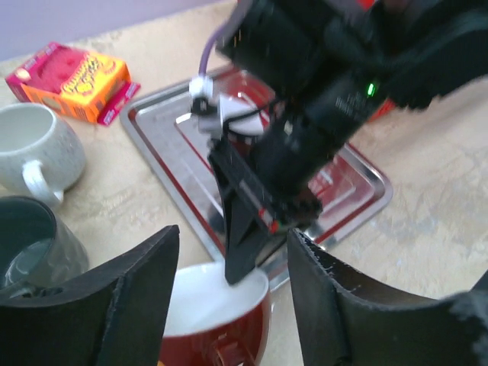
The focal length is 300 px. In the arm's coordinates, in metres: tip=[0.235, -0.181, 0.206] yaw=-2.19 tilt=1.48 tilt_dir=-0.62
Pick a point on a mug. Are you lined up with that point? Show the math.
Mug: pixel (217, 313)
Spot straight below the gripper: (232, 305)
Gap right in the image ≈ -0.012 m
Gap up in the image ≈ -0.004 m
Image right, in the arm's axes = (cos(yaw), sin(yaw)) = (cos(-2.19), sin(-2.19)) = (-0.580, -0.814)
Image up, in the arm's axes = (-sin(yaw), cos(yaw)) = (0.814, -0.580)
Move = gap right × image right + gap up × image up = -0.012 × (-0.580, -0.814) + (-0.004) × (0.814, -0.580) = (0.004, 0.012) m
Goal = tip + move = (0.235, -0.181) + (0.004, 0.012) = (0.239, -0.169) m
Length of the move = √(0.004² + 0.012²) = 0.013 m
Lined up (within 0.02 m)? 0.013 < 0.02, so yes
